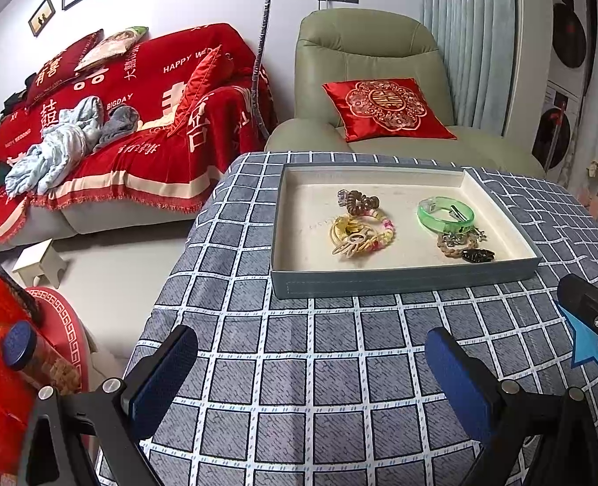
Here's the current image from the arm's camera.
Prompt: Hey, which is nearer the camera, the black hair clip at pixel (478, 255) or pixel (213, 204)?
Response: the black hair clip at pixel (478, 255)

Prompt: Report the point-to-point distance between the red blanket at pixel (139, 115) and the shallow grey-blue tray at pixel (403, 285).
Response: 62.1 inches

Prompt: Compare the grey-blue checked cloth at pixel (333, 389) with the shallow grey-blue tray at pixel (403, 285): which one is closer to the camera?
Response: the grey-blue checked cloth

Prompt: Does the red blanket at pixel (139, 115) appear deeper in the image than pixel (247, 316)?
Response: yes

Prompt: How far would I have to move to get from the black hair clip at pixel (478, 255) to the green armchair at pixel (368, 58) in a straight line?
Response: 46.3 inches

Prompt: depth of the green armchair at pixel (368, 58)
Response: 40.4 inches

